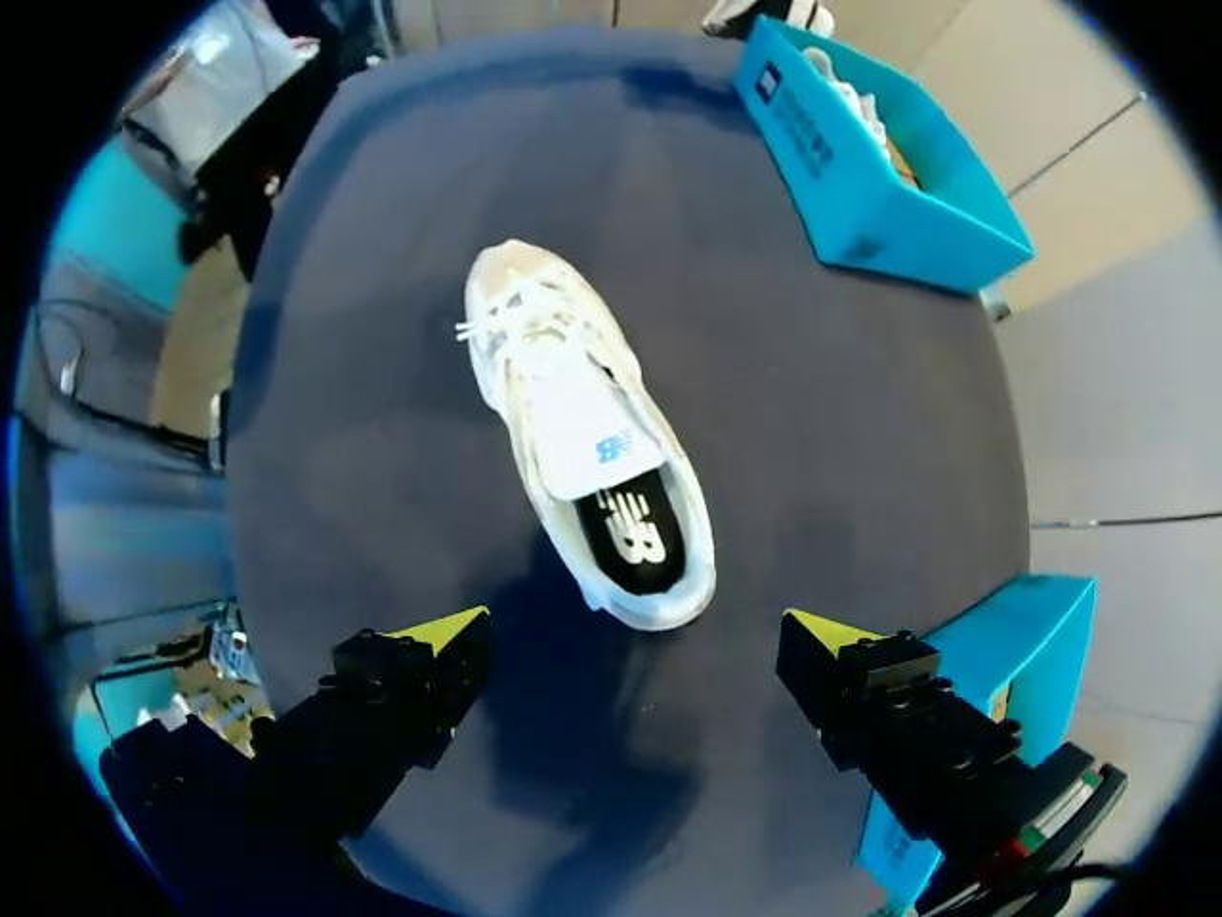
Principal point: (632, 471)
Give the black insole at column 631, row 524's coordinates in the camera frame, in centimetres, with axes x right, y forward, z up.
(-0.4, 20.6, -2.8)

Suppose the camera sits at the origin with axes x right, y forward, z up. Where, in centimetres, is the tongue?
(-2.3, 20.2, 1.1)

